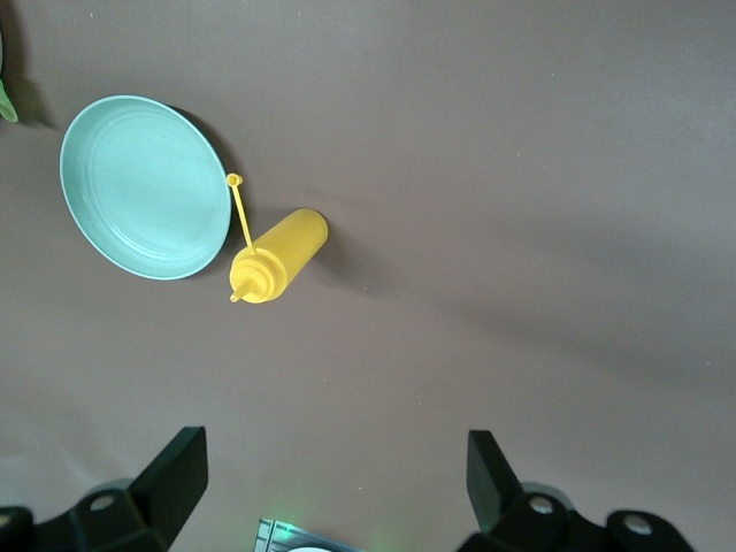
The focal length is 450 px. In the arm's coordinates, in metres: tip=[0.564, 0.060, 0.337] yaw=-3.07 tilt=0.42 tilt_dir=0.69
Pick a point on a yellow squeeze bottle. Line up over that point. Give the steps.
Yellow squeeze bottle: at (269, 261)
Spot straight below the gripper: (466, 228)
Offset right in the picture ≈ -0.138 m
Offset up in the picture ≈ -0.001 m
Picture right, in the arm's axes = (cos(yaw), sin(yaw)) = (cos(-3.07), sin(-3.07)) = (-0.997, -0.072)
Picture up, in the arm's axes = (-sin(yaw), cos(yaw)) = (0.072, -0.997)
Move = offset right × picture right + offset up × picture up = -0.138 × (-0.997, -0.072) + (-0.001) × (0.072, -0.997) = (0.138, 0.011) m
Target = tip + move = (0.564, 0.060) + (0.138, 0.011) = (0.702, 0.071) m
Length of the move = √(0.138² + 0.011²) = 0.138 m
Lined up to begin with (within 0.02 m)? 0.138 ≥ 0.02, so no
